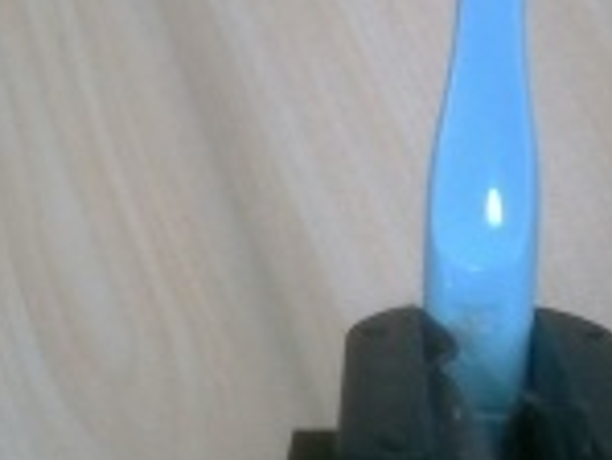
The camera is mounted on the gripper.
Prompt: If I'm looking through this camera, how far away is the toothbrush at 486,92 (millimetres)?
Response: Approximately 95 millimetres

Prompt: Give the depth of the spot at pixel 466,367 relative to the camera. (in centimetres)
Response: Approximately 9.3 centimetres

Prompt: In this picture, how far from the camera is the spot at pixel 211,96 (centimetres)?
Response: Approximately 20.7 centimetres

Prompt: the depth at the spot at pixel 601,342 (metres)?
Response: Approximately 0.091 metres

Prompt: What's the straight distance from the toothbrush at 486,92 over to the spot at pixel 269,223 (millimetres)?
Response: Approximately 106 millimetres

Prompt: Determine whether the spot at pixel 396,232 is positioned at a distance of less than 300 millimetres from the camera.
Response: Yes

